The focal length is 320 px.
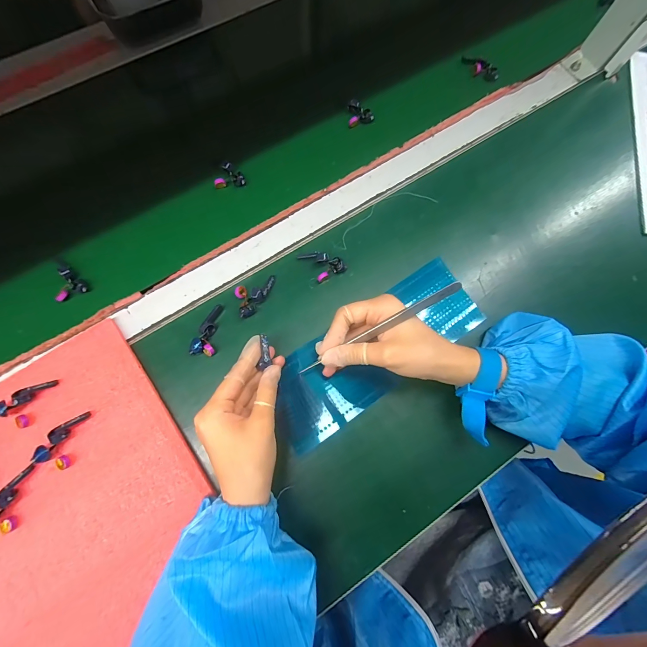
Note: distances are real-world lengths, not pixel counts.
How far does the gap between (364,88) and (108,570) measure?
1.389 m

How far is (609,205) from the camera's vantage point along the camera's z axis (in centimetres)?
37.2

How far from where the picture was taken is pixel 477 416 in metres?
0.275

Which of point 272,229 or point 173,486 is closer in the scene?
point 173,486

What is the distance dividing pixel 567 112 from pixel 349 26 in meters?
0.976

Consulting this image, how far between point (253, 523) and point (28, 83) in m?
0.600

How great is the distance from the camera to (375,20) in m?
0.983

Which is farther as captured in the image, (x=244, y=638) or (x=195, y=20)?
(x=195, y=20)

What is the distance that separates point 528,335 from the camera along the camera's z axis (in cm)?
28.0

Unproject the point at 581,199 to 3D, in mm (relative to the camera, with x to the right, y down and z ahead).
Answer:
(309, -149, 378)

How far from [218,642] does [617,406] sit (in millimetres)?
344

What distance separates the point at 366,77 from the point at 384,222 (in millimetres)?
1060

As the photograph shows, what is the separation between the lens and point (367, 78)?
110.7cm

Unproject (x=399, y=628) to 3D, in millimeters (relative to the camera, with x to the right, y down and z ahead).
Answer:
(63, 252, 261)

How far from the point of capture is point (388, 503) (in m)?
0.292

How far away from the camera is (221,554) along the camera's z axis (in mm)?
209

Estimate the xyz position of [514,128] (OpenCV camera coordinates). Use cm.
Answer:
(24.3, -24.7, 40.1)

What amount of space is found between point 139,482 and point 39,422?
4.24 inches

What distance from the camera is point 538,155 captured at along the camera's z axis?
39.4 centimetres

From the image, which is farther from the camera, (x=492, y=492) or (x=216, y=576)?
(x=492, y=492)

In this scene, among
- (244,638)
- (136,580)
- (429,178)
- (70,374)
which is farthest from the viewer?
(429,178)

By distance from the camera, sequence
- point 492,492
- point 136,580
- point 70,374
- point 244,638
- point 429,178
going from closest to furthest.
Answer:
point 244,638, point 136,580, point 70,374, point 492,492, point 429,178

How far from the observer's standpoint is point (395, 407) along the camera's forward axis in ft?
1.019
